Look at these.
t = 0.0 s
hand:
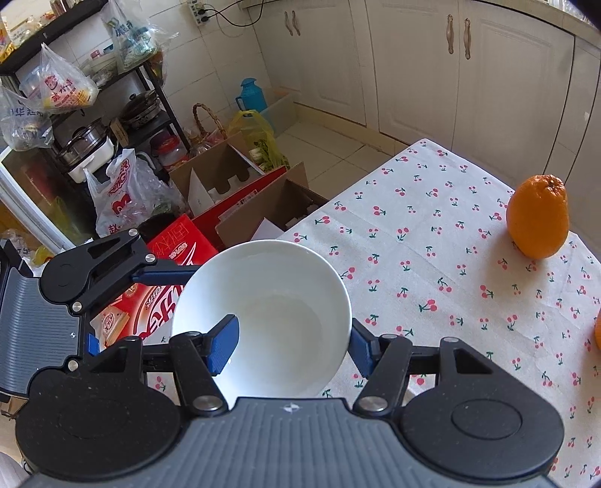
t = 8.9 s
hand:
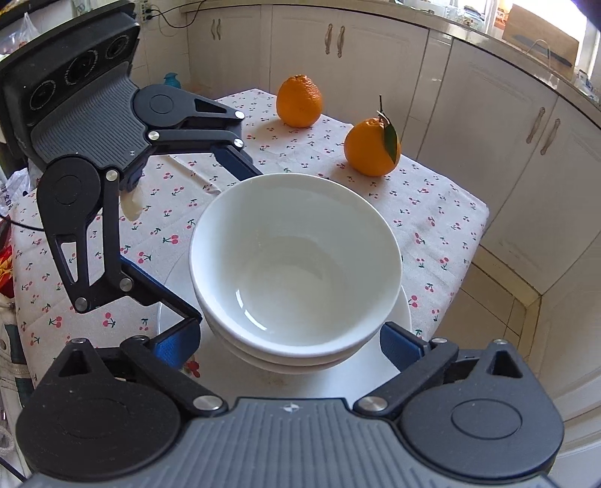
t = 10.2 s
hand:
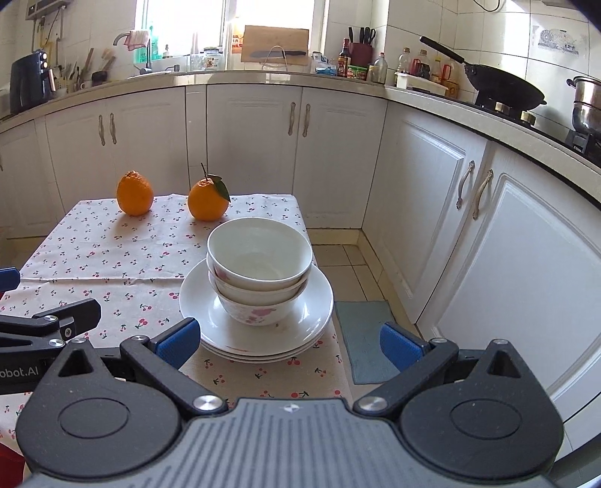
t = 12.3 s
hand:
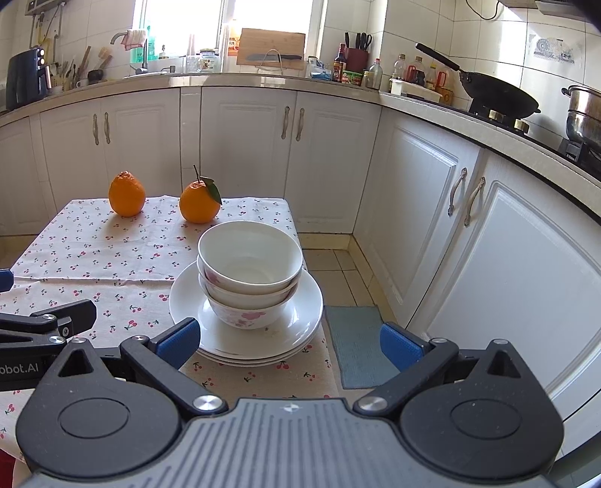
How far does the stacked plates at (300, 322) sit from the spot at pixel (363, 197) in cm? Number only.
109.7

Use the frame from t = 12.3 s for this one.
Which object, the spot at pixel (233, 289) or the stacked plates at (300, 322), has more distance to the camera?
stacked plates at (300, 322)

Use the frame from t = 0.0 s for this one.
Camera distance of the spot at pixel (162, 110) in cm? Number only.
117.2

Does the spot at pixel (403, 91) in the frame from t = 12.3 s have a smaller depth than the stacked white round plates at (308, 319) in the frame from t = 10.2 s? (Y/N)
N

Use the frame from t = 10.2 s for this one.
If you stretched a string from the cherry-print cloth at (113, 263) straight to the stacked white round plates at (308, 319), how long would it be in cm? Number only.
33.8

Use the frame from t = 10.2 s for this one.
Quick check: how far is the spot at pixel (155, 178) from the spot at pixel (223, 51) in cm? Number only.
79.0

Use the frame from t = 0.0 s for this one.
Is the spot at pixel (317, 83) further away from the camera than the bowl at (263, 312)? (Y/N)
Y

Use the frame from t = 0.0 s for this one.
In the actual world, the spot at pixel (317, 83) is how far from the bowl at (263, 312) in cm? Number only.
146.9

